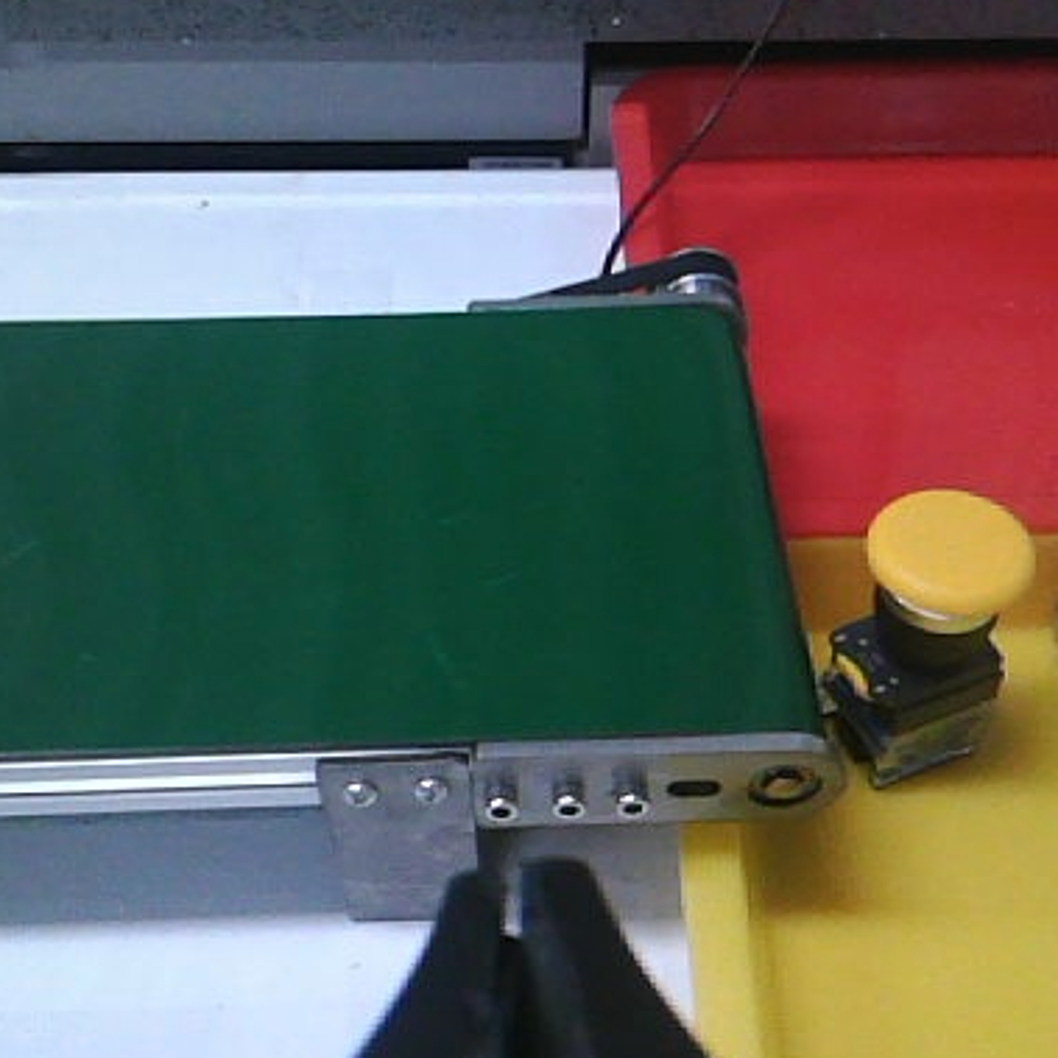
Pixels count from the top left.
To place the red tray seen at 1028,269 at the yellow button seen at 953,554, would a person move it down or up in the picture?
Answer: down
Is the yellow button wider than a width of 85 millimeters? Answer yes or no.
Answer: No.
Tell me whether the yellow button has to head closer to the camera or farther from the camera to reach the red tray seen at 1028,269.
Answer: farther
